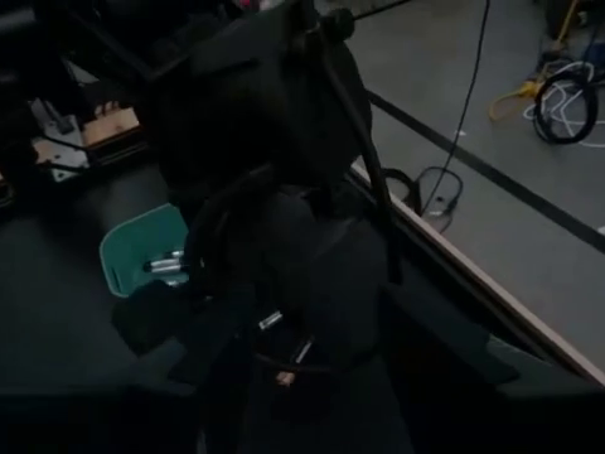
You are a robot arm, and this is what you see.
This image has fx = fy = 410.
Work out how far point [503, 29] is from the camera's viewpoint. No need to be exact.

260 centimeters or so.

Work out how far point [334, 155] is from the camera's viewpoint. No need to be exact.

19 centimeters or so.

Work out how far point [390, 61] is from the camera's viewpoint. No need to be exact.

249 centimeters or so.

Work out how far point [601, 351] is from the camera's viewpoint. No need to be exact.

121 centimeters or so.

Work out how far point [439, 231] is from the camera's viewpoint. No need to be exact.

155 centimeters or so.

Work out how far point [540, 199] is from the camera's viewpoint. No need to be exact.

161 centimeters or so.

